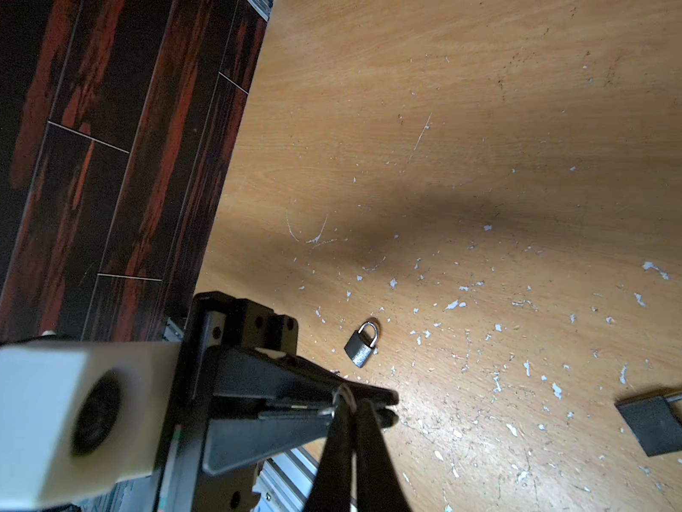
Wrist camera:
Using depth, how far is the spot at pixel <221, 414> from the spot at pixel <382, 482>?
9.2 cm.
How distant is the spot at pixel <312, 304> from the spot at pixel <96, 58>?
54.5 cm.
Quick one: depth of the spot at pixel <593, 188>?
23.4 cm.
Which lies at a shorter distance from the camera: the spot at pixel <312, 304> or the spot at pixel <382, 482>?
The spot at pixel <382, 482>.
